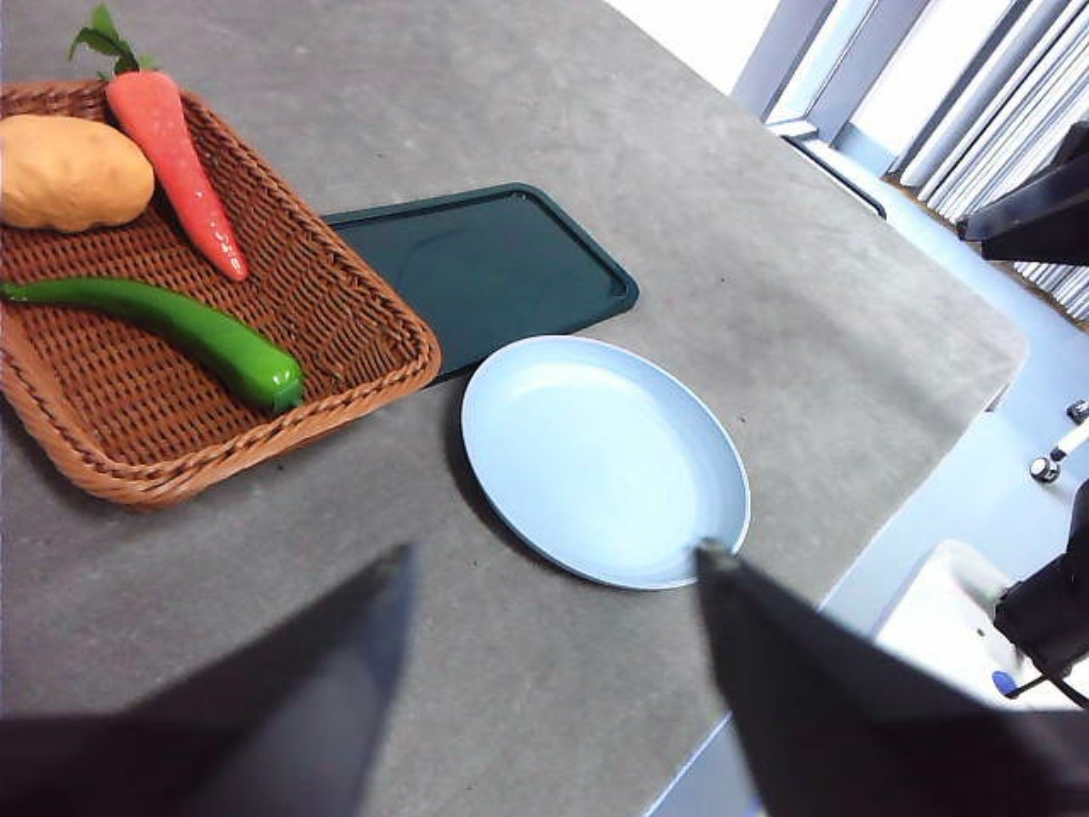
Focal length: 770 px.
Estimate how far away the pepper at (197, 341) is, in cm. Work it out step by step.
Real size ≈ 14.5 cm
Endpoints: (54, 279), (304, 388)
Size in pixels = sqrt((304 - 54)^2 + (388 - 279)^2) = 273 px
Distance from the camera = focal length * real size / size in pixels = 770 * 14.5 / 273 = 40.9 cm
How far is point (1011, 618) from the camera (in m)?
0.536
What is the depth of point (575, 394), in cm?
54.5
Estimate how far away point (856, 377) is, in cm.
70.9
